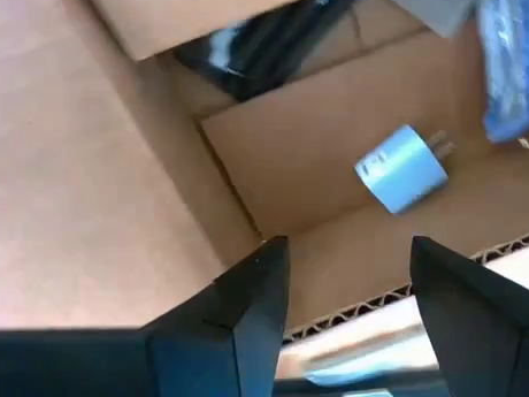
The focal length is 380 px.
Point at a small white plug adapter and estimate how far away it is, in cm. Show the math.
Location: (404, 166)
Opposite edges: (386, 137), (431, 192)
Span in pixels = √((431 − 386)² + (192 − 137)²) = 71 px
Real span ≈ 4.8 cm
Depth = focal length × real span ÷ span in pixels = 380 × 4.8 ÷ 71 = 25.7 cm
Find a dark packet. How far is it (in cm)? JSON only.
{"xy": [274, 40], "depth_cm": 20.3}
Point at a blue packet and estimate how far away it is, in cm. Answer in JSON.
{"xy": [513, 62], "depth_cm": 21.2}
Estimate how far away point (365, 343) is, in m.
0.355
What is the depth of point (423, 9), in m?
0.207
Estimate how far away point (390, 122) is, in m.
0.244
